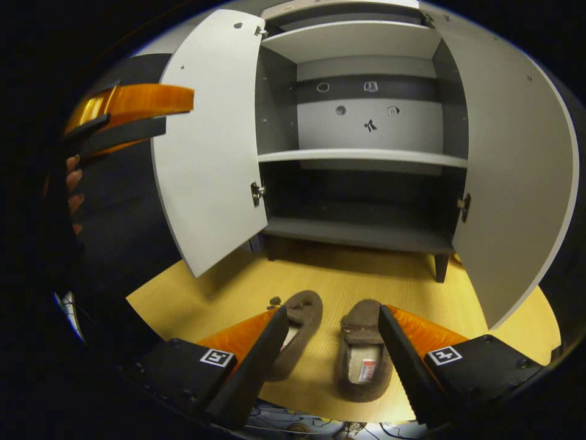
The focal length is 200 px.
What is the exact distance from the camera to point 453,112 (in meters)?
0.288

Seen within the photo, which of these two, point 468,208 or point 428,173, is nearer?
point 468,208

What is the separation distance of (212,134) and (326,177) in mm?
442

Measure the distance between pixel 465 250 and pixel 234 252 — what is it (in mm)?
627

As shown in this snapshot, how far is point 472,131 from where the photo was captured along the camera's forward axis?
190mm

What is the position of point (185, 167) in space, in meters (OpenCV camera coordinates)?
(-0.185, -0.097, 0.279)

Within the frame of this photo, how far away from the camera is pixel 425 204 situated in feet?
1.720

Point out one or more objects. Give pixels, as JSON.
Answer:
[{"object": "shoe cabinet", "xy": [365, 159]}]

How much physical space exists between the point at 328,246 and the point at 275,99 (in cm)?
54.6

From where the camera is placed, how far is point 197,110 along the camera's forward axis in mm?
266

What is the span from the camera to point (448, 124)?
1.130 feet

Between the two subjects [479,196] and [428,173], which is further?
[428,173]

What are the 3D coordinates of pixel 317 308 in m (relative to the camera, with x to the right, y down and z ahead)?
(0.037, 0.179, 0.312)

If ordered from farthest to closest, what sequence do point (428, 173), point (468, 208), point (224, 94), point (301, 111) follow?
point (301, 111)
point (428, 173)
point (224, 94)
point (468, 208)

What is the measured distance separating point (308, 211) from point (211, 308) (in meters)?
0.402

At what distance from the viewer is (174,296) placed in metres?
0.421

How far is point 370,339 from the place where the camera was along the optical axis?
21.4cm

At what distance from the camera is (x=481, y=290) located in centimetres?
15.5
